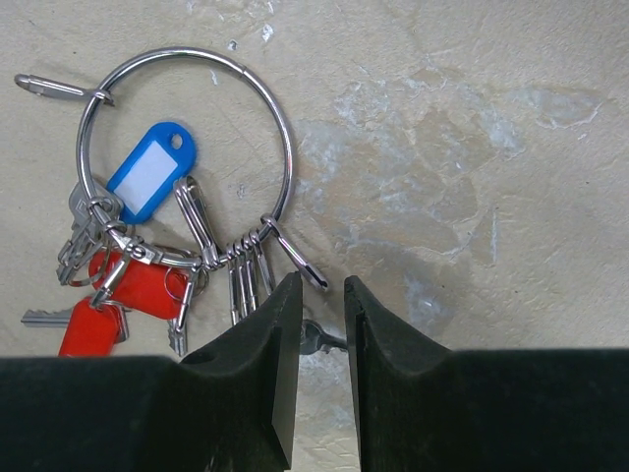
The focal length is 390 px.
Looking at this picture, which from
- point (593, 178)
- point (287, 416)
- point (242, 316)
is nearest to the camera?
point (287, 416)

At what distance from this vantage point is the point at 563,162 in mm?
141

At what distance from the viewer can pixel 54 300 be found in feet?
0.584

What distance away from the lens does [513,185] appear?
0.145m

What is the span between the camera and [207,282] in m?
0.167

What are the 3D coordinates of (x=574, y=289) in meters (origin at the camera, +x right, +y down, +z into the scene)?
(0.101, 0.019, 0.152)

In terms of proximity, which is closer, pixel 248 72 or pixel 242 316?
pixel 248 72

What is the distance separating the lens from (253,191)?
156 millimetres

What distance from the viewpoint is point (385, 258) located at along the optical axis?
156mm

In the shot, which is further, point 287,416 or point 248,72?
point 248,72

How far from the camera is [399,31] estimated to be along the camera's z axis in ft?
0.447

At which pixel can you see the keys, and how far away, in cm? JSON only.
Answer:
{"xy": [138, 288], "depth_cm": 16.3}

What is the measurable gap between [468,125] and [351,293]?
0.251ft

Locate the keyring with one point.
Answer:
[186,50]

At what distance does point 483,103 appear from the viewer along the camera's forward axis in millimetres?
139

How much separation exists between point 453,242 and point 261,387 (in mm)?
107

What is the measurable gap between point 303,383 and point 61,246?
125 mm

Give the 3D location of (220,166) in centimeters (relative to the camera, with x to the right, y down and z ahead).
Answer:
(-4.0, -3.0, 15.5)

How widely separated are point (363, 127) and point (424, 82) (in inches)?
1.06
